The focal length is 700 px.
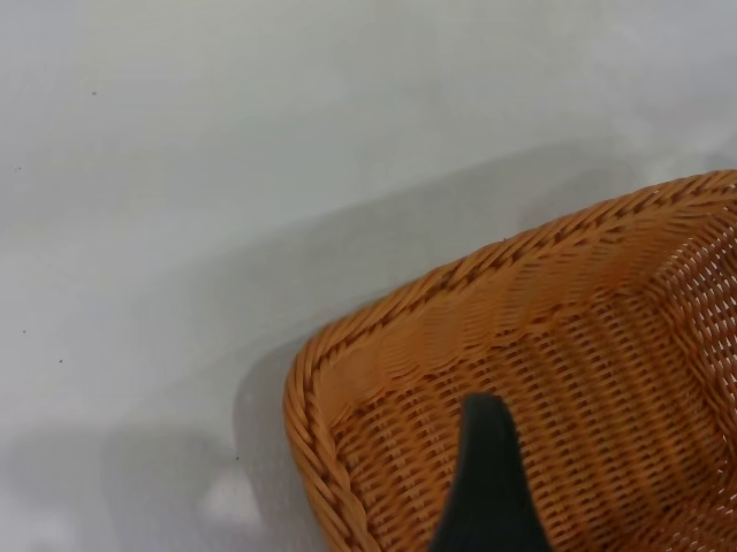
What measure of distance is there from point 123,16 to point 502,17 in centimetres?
24.3

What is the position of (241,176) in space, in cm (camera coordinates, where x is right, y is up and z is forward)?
(-7.5, 6.0, 39.1)

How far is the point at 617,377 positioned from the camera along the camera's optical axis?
40.6cm

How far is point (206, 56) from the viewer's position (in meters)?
0.404

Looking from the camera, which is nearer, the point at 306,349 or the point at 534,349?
the point at 306,349

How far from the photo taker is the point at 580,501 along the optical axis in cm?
38.1

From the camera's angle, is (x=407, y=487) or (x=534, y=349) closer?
(x=407, y=487)

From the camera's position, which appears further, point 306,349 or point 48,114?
point 48,114

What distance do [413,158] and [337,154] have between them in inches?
1.88

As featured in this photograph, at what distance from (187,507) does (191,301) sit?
3.98 inches

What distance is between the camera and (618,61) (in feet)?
1.645

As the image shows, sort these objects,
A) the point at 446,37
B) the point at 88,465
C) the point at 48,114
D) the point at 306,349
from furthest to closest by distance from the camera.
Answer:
the point at 446,37 → the point at 48,114 → the point at 88,465 → the point at 306,349

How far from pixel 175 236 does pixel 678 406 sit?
29.7 centimetres

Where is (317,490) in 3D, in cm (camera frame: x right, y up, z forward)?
(-2.2, -7.7, 26.5)

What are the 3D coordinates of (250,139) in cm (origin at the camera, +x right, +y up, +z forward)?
(-7.1, 8.2, 39.9)

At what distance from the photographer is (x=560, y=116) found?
47.2cm

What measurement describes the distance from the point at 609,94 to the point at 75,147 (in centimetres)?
34.5

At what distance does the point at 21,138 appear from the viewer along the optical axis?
35.9cm

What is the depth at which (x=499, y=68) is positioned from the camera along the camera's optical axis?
1.532 ft

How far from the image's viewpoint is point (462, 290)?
12.31 inches

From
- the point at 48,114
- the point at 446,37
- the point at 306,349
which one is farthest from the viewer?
the point at 446,37

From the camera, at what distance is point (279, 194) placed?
395mm

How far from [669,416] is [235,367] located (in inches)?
9.67
